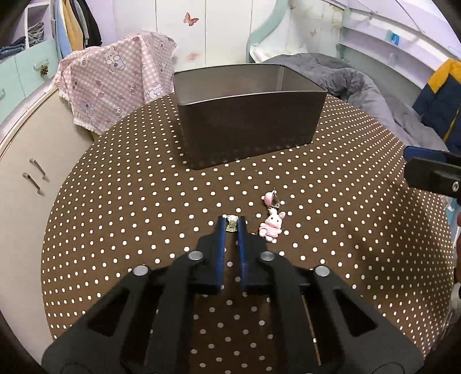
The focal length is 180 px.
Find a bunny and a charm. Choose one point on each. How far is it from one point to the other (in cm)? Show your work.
Bunny: at (269, 230), depth ~ 12.0 cm
Charm: at (232, 218), depth ~ 12.7 cm
Gap across the image ~ 2.7 cm
Depth gap = 12.7 - 12.0 = 0.7 cm
Straight-line distance = sqrt(gap across the image**2 + depth gap**2) = sqrt(2.7**2 + 0.7**2) = 2.8 cm
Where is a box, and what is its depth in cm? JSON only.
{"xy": [237, 112], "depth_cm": 13.0}
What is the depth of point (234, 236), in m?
0.123
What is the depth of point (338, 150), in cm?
18.6
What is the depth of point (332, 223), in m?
0.127
